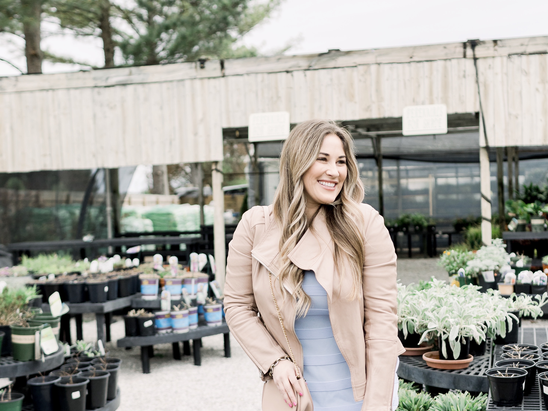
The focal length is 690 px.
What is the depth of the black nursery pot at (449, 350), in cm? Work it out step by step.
Edges: (438, 346), (469, 346)
Actual size ≈ 15.6 cm
Size in pixels = 469 − 438 = 31 px
Distance from the camera = focal length × actual size ÷ size in pixels = 690 × 15.6 ÷ 31 = 347.2 cm
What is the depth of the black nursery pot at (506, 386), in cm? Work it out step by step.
Edges: (486, 374), (526, 374)
Actual size ≈ 15.9 cm
Size in pixels = 526 − 486 = 40 px
Distance from the camera = focal length × actual size ÷ size in pixels = 690 × 15.9 ÷ 40 = 274.3 cm
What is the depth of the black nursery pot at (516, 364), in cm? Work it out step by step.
Edges: (494, 365), (536, 366)
Actual size ≈ 18.2 cm
Size in pixels = √((536 − 494)² + (366 − 365)²) = 42 px
Distance from the camera = focal length × actual size ÷ size in pixels = 690 × 18.2 ÷ 42 = 299.0 cm
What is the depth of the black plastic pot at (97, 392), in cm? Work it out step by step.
Edges: (98, 372), (98, 408)
Actual size ≈ 21.9 cm
Size in pixels = 408 − 372 = 36 px
Distance from the camera = focal length × actual size ÷ size in pixels = 690 × 21.9 ÷ 36 = 419.7 cm
